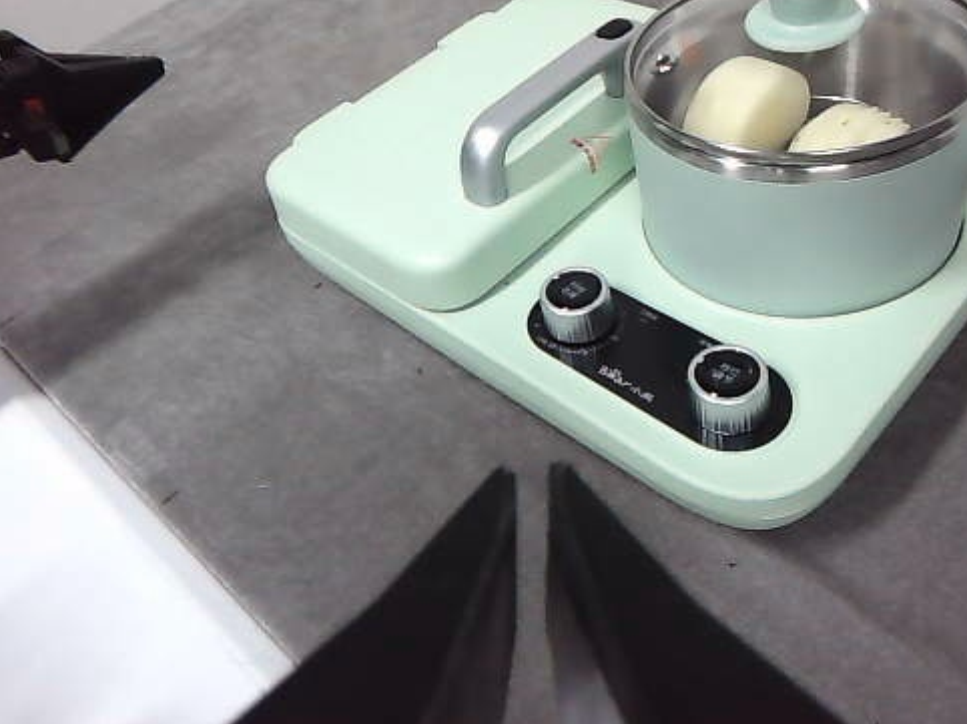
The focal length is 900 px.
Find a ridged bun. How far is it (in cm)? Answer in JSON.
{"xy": [849, 125], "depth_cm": 39.5}
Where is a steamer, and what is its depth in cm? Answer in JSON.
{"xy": [813, 213], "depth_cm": 36.8}
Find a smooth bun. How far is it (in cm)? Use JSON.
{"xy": [749, 101], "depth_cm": 42.9}
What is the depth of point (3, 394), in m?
0.549
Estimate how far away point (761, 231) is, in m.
0.383
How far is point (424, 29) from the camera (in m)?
0.794
